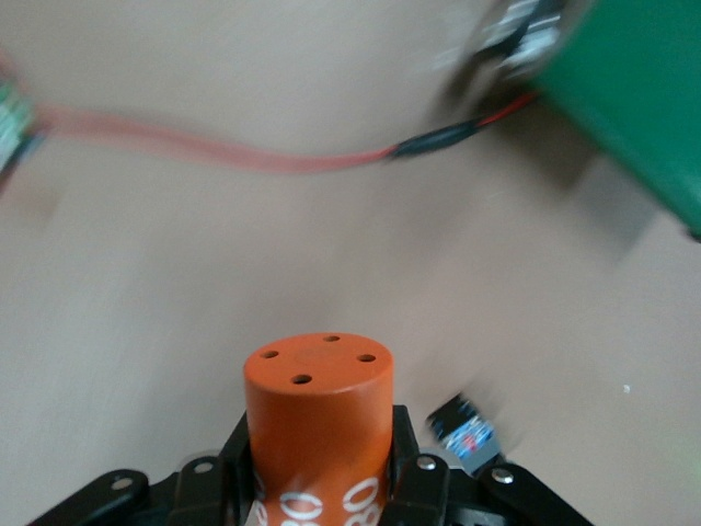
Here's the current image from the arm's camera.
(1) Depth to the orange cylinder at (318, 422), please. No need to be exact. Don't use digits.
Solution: eleven centimetres
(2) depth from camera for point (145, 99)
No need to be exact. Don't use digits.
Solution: twenty-three centimetres
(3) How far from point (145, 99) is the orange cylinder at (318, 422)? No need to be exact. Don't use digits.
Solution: twenty centimetres
